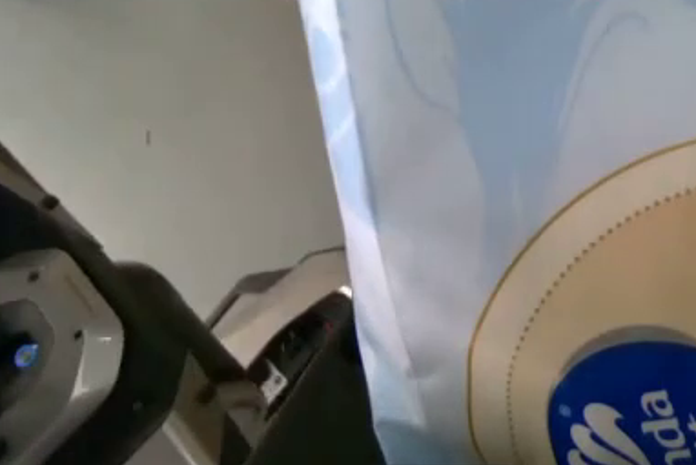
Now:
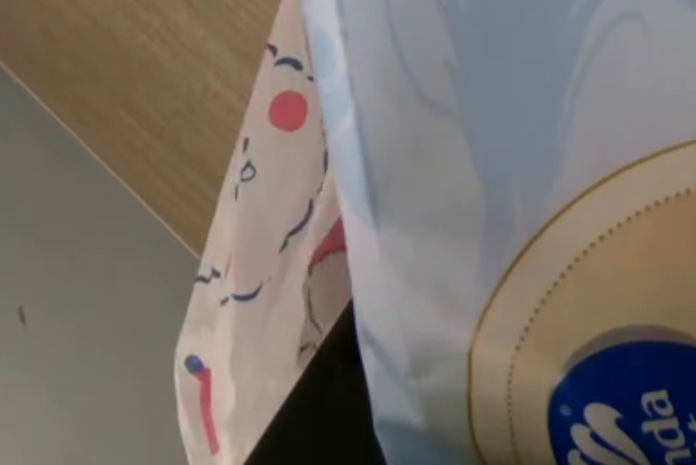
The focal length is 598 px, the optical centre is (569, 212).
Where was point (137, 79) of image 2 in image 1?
out of view
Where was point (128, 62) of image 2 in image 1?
out of view
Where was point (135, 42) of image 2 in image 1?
out of view
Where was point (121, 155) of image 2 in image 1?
out of view
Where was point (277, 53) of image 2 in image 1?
out of view
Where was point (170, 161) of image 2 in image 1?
out of view
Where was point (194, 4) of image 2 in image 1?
out of view
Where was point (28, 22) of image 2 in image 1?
out of view
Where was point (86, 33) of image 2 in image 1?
out of view
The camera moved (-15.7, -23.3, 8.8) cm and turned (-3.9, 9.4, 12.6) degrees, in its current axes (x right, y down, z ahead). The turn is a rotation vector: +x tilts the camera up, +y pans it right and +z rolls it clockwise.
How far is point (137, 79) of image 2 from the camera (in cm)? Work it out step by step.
Same point in image 1: out of view, so can't triangulate
Depth by eye ≈ 32.0 cm
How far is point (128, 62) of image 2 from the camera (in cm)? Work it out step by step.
Same point in image 1: out of view, so can't triangulate
Depth by eye ≈ 32.2 cm
